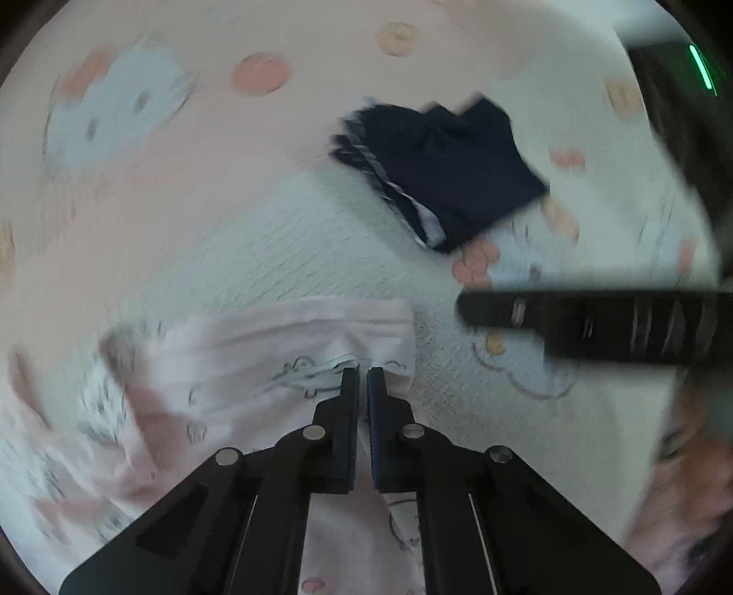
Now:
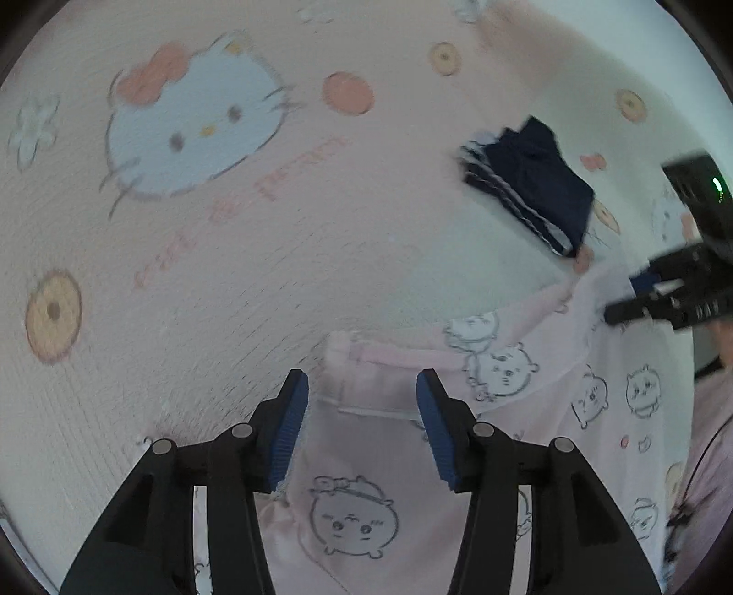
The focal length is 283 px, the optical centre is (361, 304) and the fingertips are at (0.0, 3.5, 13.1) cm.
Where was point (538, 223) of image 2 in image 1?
[403, 203]
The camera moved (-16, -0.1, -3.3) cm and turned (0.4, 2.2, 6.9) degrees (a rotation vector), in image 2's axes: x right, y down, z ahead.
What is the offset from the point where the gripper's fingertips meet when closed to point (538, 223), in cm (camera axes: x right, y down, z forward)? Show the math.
Match in image 1: (403, 203)
Lens distortion: too large to triangulate
Depth by eye ≈ 20.7 cm
Right of the camera ≈ 15.6 cm
Down from the camera ≈ -7.1 cm
From the fingertips = (right, down, depth) - fingertips = (15.6, -7.1, 20.7) - (0.0, 3.5, 13.1) = (15.6, -10.6, 7.6) cm
Would closing now pinch that exact spot? no
